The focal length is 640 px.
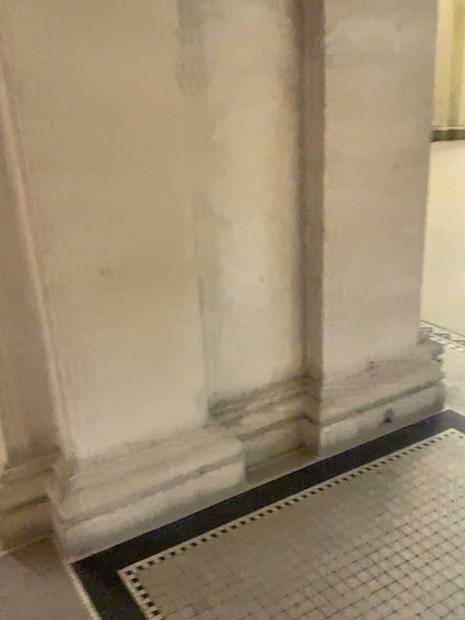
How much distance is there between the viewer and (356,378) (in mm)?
2774

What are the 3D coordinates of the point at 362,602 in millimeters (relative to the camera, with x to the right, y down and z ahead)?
(388, 873, 1914)

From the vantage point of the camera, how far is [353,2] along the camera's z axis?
7.46 feet

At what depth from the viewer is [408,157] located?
260cm

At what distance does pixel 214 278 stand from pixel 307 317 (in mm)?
481

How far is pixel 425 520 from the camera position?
7.36ft

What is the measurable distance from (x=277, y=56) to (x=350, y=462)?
1.57 m

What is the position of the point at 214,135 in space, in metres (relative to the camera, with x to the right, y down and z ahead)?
(-0.06, -0.60, 2.24)

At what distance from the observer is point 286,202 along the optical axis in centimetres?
248

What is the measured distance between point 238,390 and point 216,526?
1.83 ft

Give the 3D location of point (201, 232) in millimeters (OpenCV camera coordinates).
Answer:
(-111, -278, 2326)

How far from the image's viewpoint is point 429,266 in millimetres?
4842

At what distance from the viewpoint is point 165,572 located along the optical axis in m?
2.07

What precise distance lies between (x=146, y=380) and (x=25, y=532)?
0.68 metres

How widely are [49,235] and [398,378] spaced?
168 cm

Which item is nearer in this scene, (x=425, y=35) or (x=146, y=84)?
(x=146, y=84)

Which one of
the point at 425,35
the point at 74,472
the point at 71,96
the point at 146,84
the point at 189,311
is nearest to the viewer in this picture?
the point at 71,96

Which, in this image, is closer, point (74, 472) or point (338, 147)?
point (74, 472)

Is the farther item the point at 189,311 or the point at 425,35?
the point at 425,35

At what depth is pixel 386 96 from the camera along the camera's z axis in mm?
2463

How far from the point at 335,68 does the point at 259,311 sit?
3.05ft

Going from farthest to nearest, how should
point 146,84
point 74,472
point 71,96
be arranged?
point 74,472
point 146,84
point 71,96

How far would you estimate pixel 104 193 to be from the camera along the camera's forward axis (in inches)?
77.8
